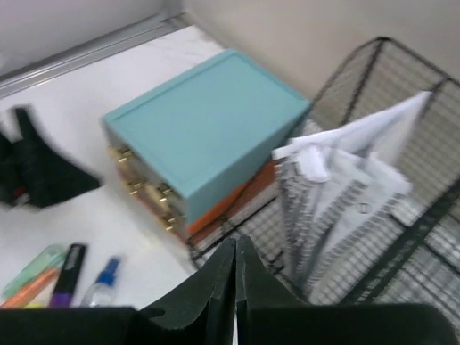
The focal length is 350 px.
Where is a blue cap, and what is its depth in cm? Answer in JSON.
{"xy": [107, 277], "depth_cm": 45.4}
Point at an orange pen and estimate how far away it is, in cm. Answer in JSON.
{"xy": [31, 290], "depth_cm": 44.1}
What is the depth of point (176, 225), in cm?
47.0
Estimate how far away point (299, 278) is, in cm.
40.9
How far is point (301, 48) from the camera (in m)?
0.630
